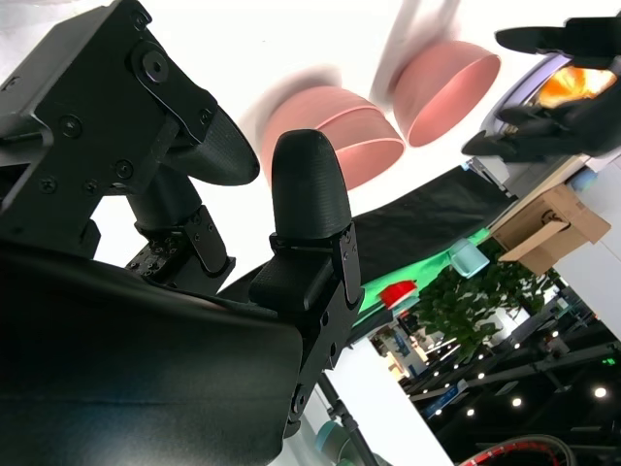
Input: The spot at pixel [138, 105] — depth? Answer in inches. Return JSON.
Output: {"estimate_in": 3.0}
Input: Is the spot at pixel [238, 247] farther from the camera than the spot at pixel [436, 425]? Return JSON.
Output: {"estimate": false}
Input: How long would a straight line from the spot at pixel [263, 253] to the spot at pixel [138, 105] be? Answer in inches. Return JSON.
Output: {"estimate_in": 20.1}
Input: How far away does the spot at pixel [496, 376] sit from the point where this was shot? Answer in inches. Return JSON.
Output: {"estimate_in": 184.5}
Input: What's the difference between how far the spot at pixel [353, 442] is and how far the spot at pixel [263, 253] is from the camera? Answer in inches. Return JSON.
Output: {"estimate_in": 16.0}
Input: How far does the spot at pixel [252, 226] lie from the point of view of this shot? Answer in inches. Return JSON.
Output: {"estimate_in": 19.1}
